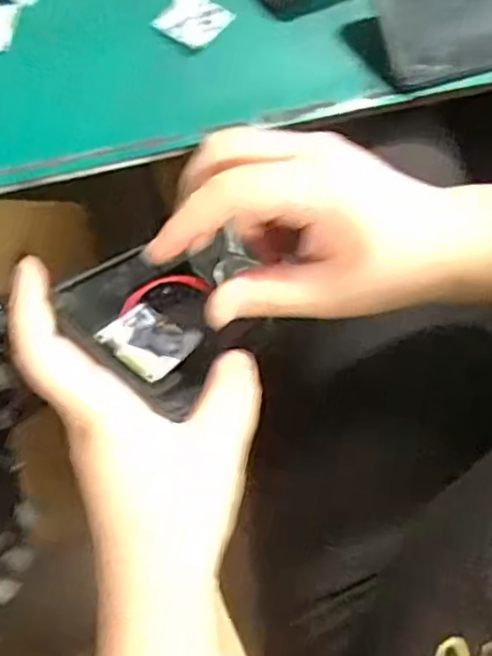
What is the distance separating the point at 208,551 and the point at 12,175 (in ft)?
0.777

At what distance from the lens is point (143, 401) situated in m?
0.266

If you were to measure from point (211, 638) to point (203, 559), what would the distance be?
28mm

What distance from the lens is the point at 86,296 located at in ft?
0.986

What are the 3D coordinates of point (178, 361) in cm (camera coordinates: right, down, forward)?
(-3.1, 1.5, 29.9)

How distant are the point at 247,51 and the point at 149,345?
0.765 ft

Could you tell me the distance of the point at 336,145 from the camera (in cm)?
27.9

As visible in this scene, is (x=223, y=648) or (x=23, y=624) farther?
(x=23, y=624)

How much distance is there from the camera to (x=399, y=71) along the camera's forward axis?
1.297 ft

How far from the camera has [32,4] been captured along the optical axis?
409 millimetres

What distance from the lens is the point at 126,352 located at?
0.971 feet

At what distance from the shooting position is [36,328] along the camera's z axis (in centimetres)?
27.0

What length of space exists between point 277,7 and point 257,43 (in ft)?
0.085

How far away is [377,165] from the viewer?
292 mm

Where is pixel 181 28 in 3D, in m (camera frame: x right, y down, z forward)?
(-0.041, -0.192, 0.401)

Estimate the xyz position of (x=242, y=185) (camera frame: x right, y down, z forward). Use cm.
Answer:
(-0.1, -5.8, 26.0)

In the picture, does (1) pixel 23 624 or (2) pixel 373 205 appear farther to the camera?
(1) pixel 23 624

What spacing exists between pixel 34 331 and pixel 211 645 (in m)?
0.141

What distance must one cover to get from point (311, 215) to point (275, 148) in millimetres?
33

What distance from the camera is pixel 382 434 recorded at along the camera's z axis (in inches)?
19.91
